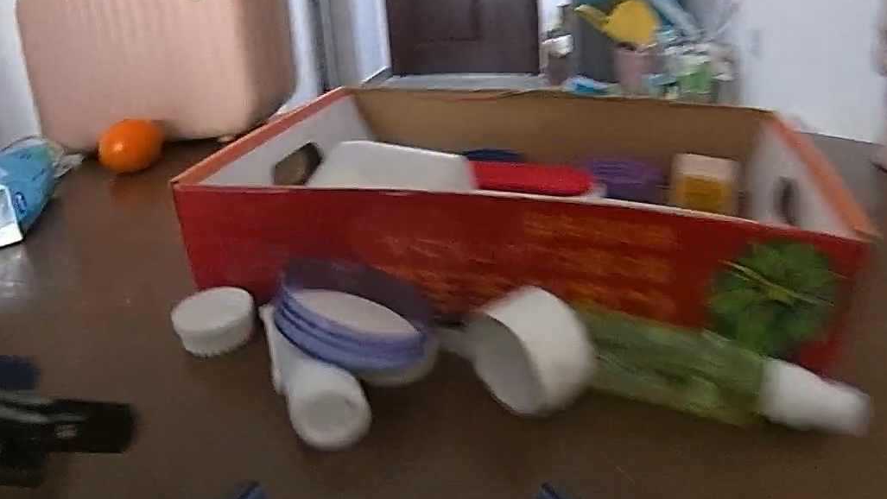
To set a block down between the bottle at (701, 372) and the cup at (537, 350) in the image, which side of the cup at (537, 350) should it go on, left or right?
Right
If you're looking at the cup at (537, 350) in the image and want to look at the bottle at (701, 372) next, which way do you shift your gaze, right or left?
Right
